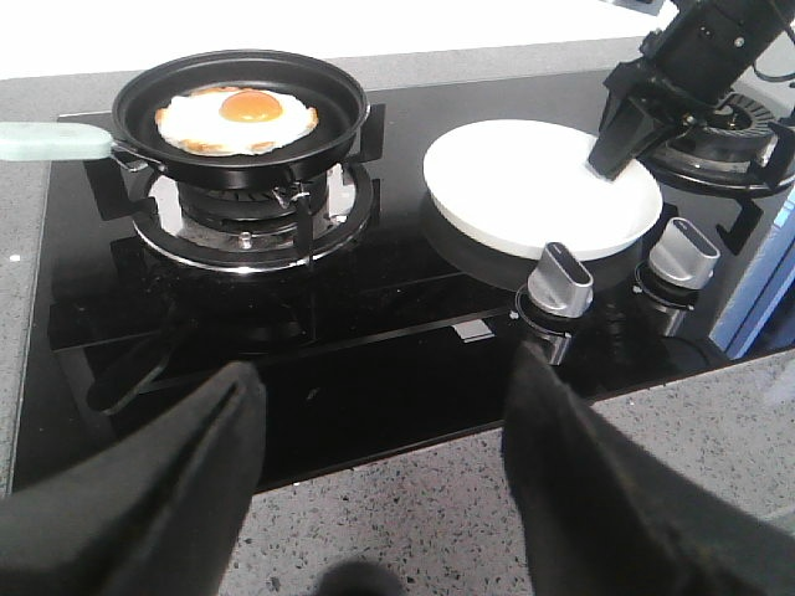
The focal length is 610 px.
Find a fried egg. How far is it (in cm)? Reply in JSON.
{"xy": [219, 121], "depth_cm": 41.4}
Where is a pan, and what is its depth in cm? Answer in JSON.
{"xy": [316, 81], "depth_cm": 45.6}
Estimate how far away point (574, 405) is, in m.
0.095
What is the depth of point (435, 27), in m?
0.723
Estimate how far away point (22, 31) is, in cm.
58.1
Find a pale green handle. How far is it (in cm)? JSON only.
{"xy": [26, 142], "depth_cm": 30.5}
